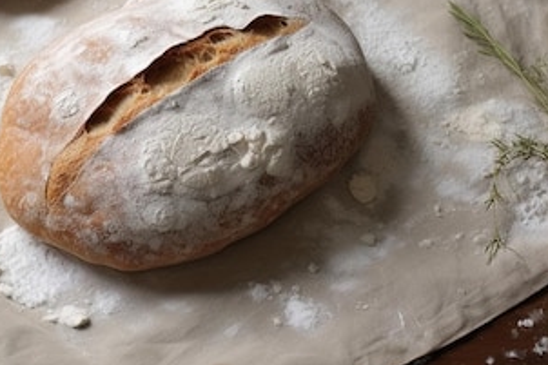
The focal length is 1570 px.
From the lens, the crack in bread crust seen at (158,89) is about 34.7 inches away.
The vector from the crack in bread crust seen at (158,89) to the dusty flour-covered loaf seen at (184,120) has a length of 1.0 inches.
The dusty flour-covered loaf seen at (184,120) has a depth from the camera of 34.2 inches.
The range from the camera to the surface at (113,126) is 34.4 inches.
